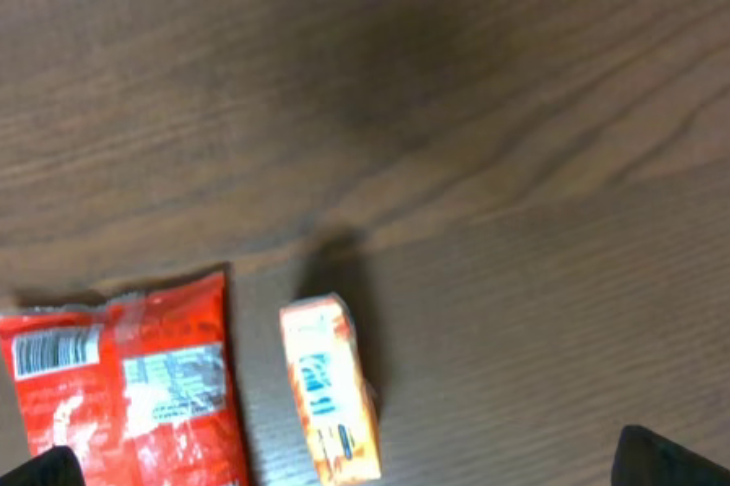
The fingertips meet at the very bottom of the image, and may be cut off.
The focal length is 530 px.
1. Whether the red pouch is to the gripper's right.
No
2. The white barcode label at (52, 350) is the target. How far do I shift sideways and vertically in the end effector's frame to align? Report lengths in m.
0.127 to the left, 0.051 down
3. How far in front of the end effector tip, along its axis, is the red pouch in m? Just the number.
0.124
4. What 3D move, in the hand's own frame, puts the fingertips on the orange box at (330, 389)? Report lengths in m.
0.002 to the left, 0.051 down, 0.101 forward
